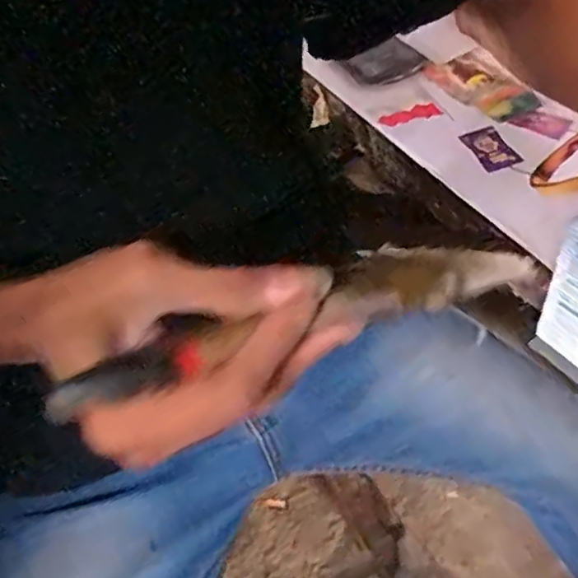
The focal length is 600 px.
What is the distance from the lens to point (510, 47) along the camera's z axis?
311 mm

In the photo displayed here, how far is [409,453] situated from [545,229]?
24.8 centimetres

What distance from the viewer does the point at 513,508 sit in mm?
1020

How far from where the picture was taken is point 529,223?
1.090ft

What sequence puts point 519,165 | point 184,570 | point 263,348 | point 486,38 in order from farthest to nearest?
point 184,570
point 519,165
point 486,38
point 263,348

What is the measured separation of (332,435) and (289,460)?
0.041 m

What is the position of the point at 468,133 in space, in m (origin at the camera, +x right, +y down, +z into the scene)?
(0.116, -0.100, 0.385)

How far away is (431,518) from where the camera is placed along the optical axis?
1013 mm

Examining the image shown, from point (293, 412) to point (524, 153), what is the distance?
0.238m

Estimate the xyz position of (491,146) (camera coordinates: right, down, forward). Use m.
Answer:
(0.127, -0.089, 0.374)

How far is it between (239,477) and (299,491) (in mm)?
675

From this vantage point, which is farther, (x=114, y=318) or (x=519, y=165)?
(x=519, y=165)

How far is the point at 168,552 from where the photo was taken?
40.1 cm

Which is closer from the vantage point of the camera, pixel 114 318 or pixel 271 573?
pixel 114 318

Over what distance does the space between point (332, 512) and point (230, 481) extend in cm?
67.0

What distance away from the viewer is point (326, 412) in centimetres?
46.0

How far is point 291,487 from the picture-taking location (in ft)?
3.480

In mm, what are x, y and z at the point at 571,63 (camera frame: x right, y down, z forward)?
(134, -106, 282)

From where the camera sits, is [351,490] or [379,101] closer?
[379,101]

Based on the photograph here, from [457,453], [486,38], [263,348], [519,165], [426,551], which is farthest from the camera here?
[426,551]

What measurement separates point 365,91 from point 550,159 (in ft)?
0.436

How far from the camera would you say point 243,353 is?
8.43 inches

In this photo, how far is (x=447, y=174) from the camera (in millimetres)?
365
